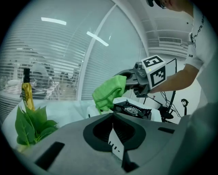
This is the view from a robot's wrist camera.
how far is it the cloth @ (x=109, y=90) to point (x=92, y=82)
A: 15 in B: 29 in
A
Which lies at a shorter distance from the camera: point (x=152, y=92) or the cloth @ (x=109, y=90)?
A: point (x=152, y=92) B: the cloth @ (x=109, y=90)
B
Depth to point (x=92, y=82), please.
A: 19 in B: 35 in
A
